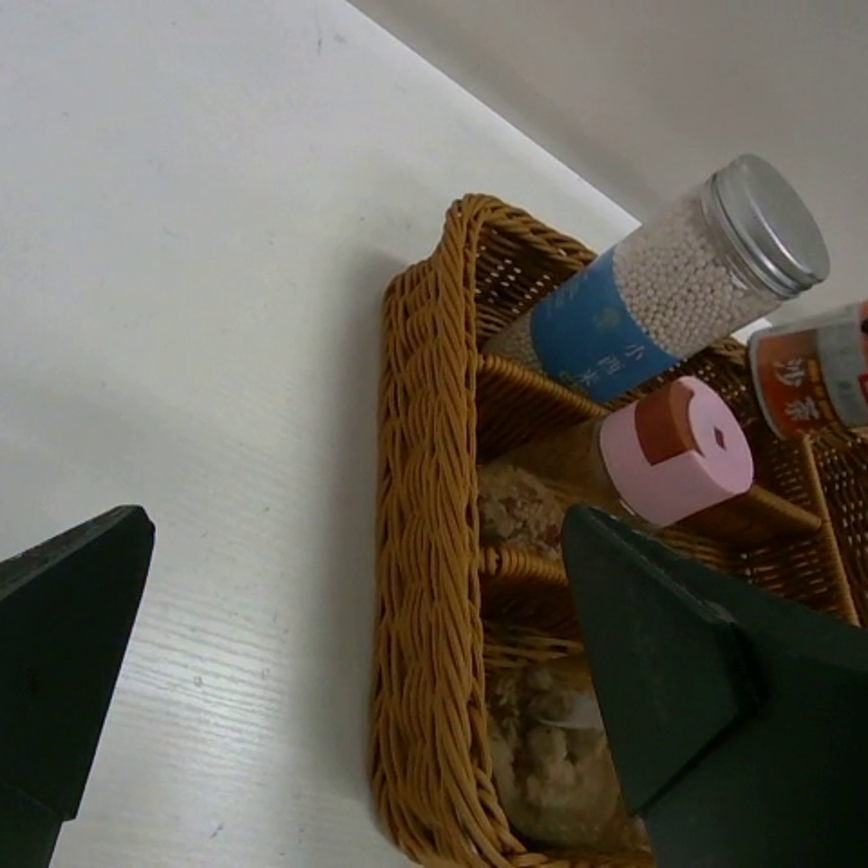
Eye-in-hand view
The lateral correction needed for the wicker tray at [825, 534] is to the right.
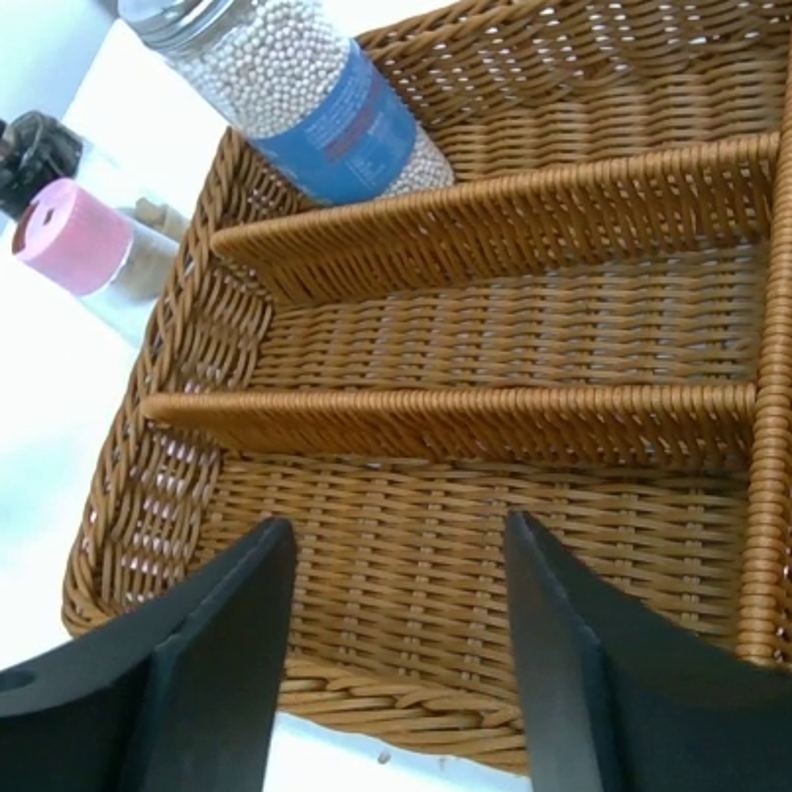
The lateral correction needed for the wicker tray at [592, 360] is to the right.
